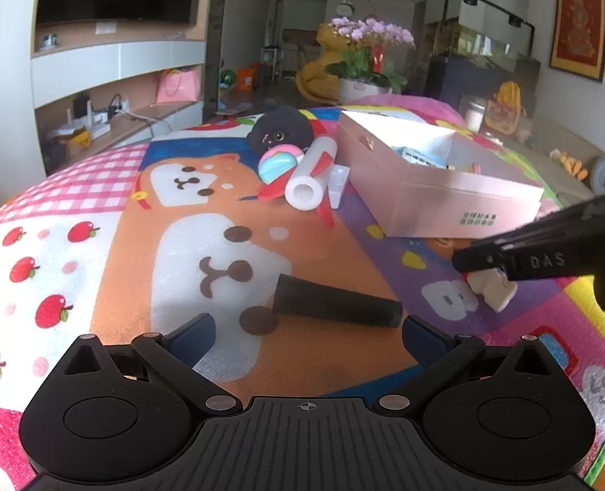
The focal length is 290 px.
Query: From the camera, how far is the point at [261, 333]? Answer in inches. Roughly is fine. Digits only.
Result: 6
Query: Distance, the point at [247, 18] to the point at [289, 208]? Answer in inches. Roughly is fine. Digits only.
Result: 182
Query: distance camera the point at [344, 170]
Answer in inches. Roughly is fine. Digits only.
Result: 12
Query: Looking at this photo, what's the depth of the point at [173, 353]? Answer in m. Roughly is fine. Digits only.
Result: 0.10
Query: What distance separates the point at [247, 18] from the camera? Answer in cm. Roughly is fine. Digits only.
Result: 337
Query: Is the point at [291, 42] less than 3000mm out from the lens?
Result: Nope.
